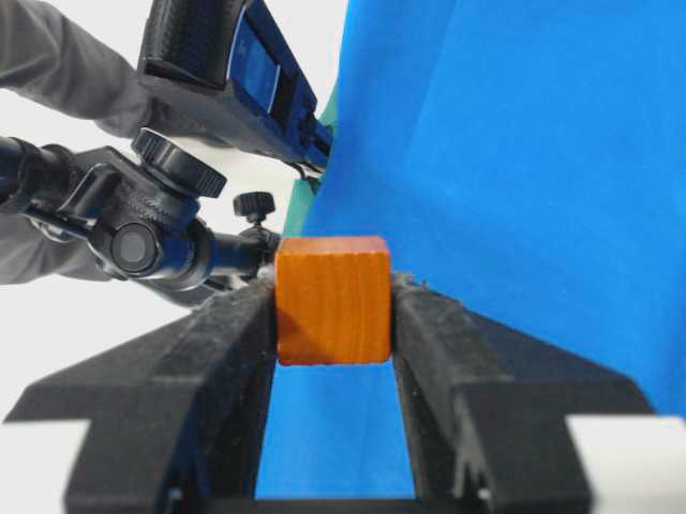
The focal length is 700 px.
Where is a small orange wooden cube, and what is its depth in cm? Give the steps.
Position in the image: (332, 278)
Edge pixels: (277, 301), (390, 301)
Size in the image = 390 - 277 = 113 px
Physical size ≈ 2.4 cm
Distance from the camera = focal length · physical size / size in the image = 700 · 2.4 / 113 = 14.9 cm
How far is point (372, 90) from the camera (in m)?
0.417
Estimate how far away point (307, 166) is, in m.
0.397
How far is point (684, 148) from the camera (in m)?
0.394
